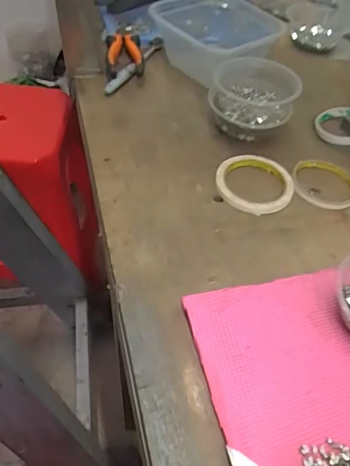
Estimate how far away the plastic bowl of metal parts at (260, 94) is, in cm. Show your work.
Opposite edges: (207, 94), (300, 94)
Physical span ≈ 12.9 cm
Apparent span = 300 − 207 = 93 px
Focal length ≈ 440 px
Depth = focal length × physical span ÷ apparent span = 440 × 12.9 ÷ 93 = 61.0 cm
